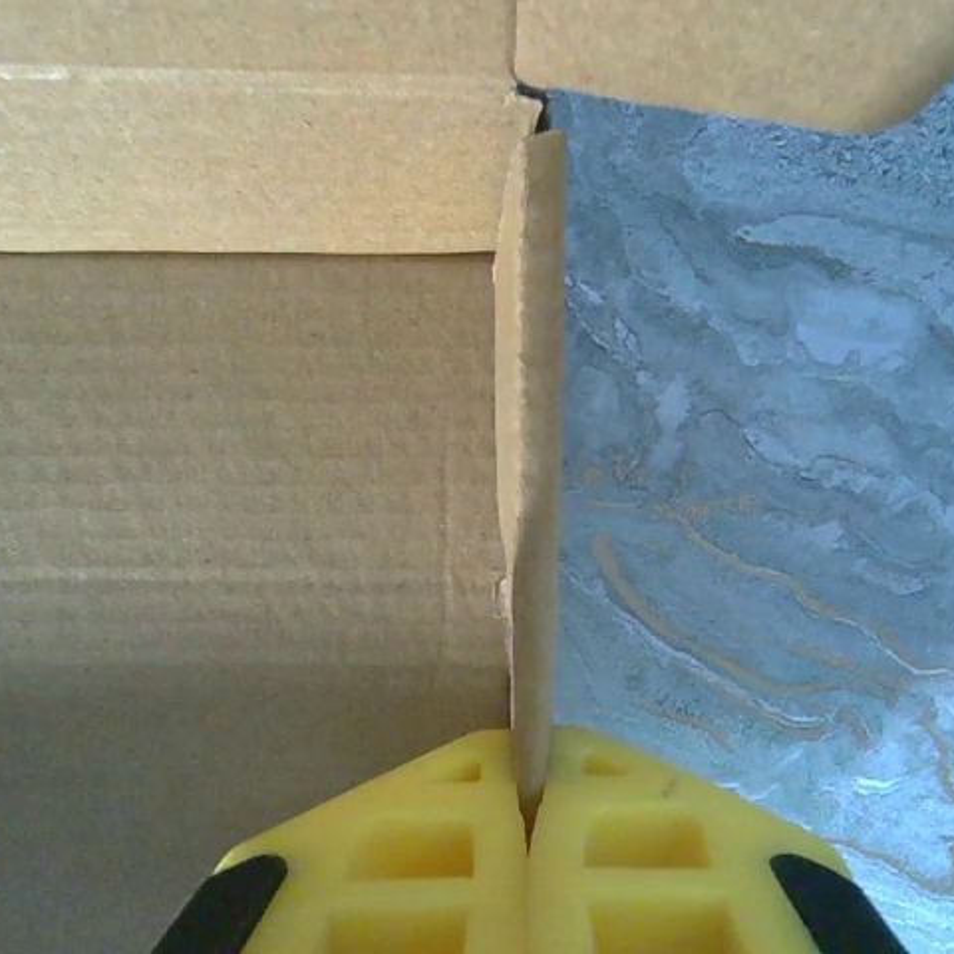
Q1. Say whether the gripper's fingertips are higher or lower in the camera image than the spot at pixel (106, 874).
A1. Higher.

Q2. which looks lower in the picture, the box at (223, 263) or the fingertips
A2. The fingertips.

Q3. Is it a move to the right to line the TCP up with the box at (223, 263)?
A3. No.

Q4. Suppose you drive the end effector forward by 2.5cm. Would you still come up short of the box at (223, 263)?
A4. Yes.

